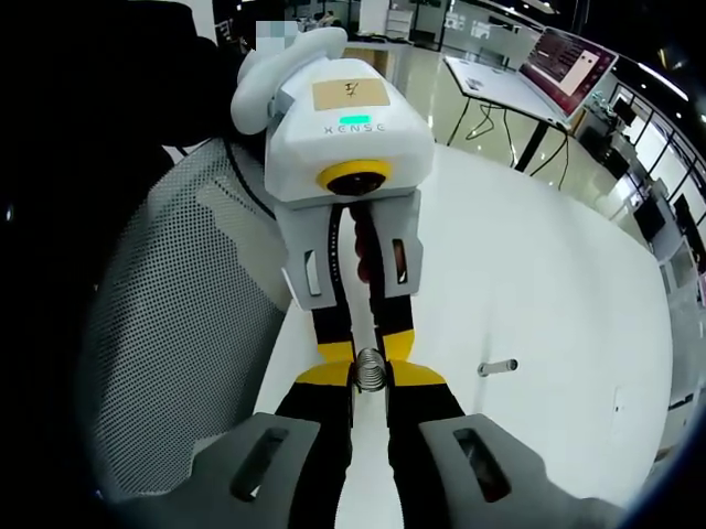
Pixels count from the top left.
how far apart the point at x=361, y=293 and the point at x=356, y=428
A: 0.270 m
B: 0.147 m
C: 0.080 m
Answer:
B
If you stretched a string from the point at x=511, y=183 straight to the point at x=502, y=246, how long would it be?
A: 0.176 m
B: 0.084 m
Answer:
A
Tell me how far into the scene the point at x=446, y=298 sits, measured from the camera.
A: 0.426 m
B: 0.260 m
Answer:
B
